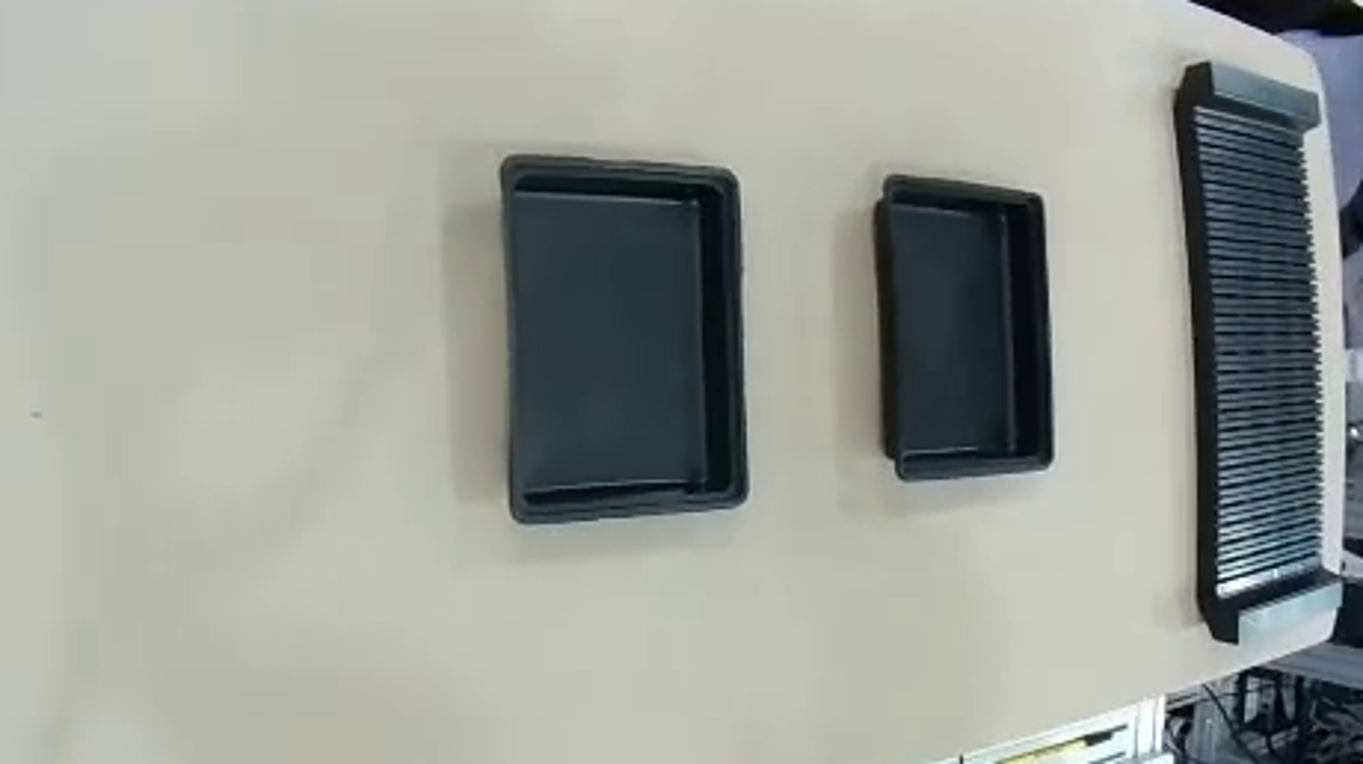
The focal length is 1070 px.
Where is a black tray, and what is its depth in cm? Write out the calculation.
Pixel: (620, 247)
Opposite edges: (619, 164), (629, 513)
Size in pixels = sqrt((629 - 619)**2 + (513 - 164)**2) = 349 px
Actual size ~ 18.9 cm
Distance = focal length * actual size / size in pixels = 1070 * 18.9 / 349 = 57.9 cm
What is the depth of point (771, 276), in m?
0.62
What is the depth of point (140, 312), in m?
0.47
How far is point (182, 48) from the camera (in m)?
0.46
